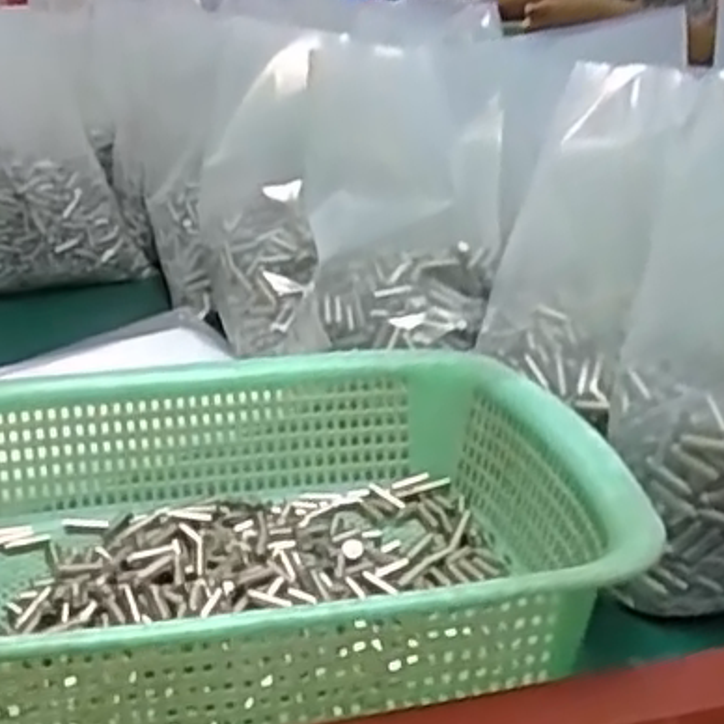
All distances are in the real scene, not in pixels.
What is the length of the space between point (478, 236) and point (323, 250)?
3.65 inches

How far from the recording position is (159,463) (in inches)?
20.29

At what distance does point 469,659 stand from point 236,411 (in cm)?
20.5

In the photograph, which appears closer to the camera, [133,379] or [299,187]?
[133,379]

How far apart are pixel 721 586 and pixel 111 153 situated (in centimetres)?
69.1

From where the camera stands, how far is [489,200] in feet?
1.876

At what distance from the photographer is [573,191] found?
50.8 centimetres

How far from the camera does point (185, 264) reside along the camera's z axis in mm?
810

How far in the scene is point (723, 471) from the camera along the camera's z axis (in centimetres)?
40.5

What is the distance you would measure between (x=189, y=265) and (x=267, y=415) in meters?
0.314

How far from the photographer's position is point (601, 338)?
500 mm

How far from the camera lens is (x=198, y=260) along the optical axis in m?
0.802

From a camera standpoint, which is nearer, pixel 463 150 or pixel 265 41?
pixel 463 150

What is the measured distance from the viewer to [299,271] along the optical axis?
2.291 feet

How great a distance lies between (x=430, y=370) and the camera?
1.746 ft

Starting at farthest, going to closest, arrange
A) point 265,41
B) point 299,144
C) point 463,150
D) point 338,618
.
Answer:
point 265,41, point 299,144, point 463,150, point 338,618

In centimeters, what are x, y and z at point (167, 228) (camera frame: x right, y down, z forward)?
(-15.5, -10.5, 82.6)

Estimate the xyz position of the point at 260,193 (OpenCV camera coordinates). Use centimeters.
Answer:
(-6.8, -11.2, 70.1)

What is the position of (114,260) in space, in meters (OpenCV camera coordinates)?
(-0.209, -0.086, 0.876)

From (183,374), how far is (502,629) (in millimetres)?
222

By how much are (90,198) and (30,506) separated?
41.8 cm

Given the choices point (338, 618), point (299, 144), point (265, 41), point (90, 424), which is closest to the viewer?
point (338, 618)
